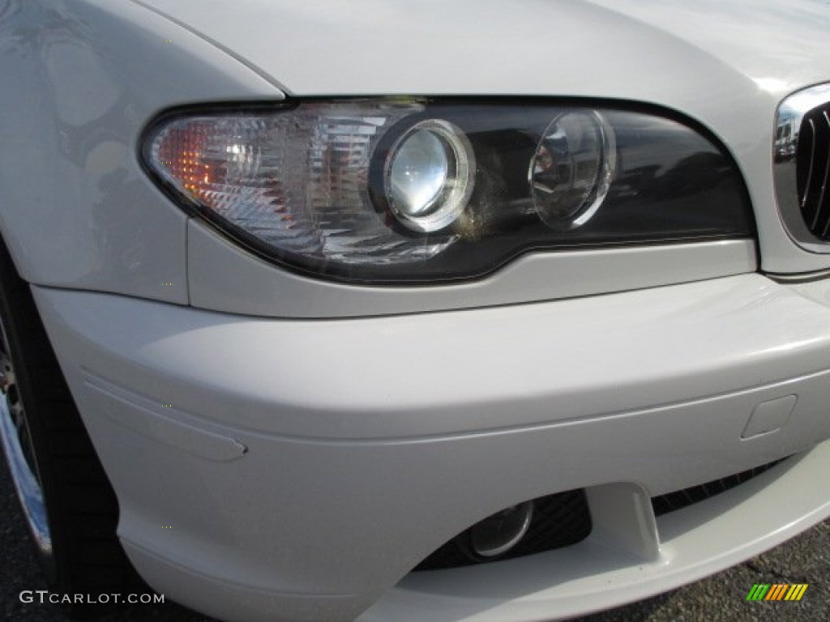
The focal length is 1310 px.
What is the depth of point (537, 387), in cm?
100.9
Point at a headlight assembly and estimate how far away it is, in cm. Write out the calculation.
Position in the image: (442, 181)
Endpoints: (156, 177), (745, 190)
Span in pixels = √((745 - 156)² + (190 - 177)²) = 589 px
Actual span ≈ 47.6 cm
Distance = focal length · actual span / span in pixels = 1310 · 47.6 / 589 = 105.9 cm
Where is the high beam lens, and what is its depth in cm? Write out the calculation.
Position in the image: (572, 169)
Endpoints: (556, 228), (588, 111)
Span in pixels = √((588 - 556)² + (228 - 111)²) = 121 px
Actual span ≈ 10.1 cm
Distance = focal length · actual span / span in pixels = 1310 · 10.1 / 121 = 109.3 cm
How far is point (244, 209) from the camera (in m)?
1.029
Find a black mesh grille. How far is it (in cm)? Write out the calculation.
Position in the image: (538, 538)
Endpoints: (415, 568), (588, 512)
Span in pixels = √((588 - 415)² + (568 - 512)²) = 182 px
Actual span ≈ 16.2 cm
Distance = focal length · actual span / span in pixels = 1310 · 16.2 / 182 = 116.6 cm
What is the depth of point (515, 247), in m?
1.077
